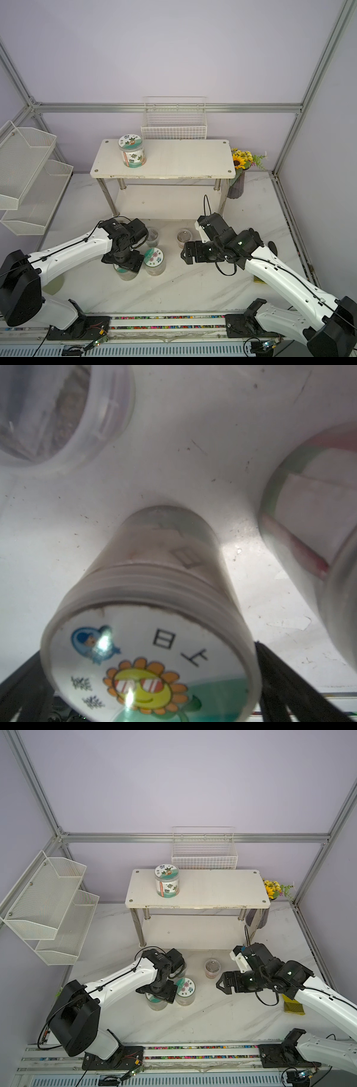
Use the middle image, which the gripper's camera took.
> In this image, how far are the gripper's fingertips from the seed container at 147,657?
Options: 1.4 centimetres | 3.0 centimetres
3.0 centimetres
